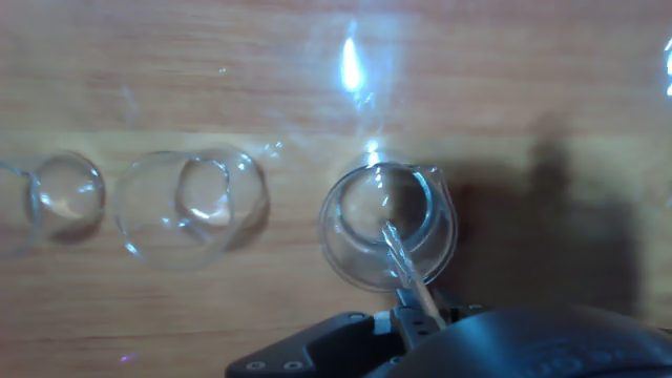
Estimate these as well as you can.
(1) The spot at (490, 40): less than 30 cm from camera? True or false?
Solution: False.
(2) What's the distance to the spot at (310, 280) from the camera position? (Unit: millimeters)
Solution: About 418 mm.
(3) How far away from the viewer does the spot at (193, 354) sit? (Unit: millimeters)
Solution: About 438 mm.
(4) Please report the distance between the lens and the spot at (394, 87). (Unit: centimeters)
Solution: About 38.6 cm.
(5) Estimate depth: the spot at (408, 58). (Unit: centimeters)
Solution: About 38.2 cm.
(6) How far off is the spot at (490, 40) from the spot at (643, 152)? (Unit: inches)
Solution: About 6.0 in.
